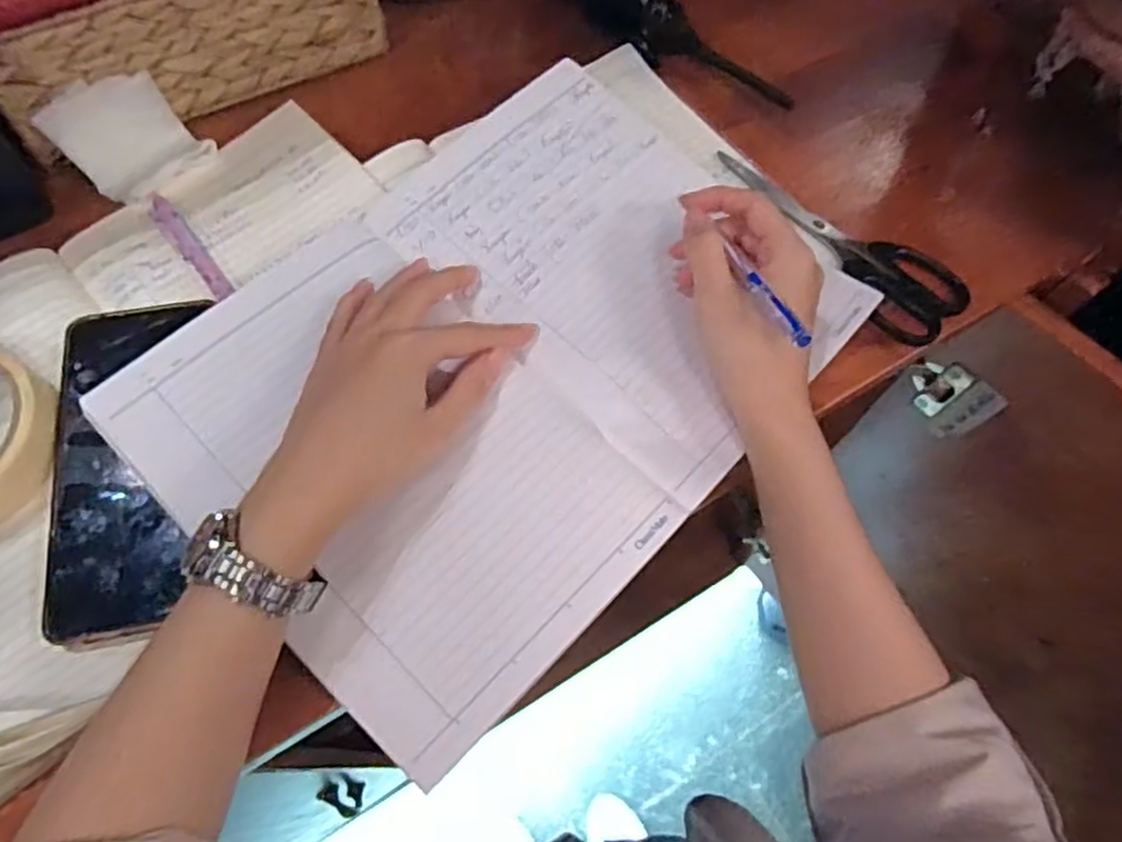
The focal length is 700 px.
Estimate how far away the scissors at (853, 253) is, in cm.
43.6
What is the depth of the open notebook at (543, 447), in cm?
37.9
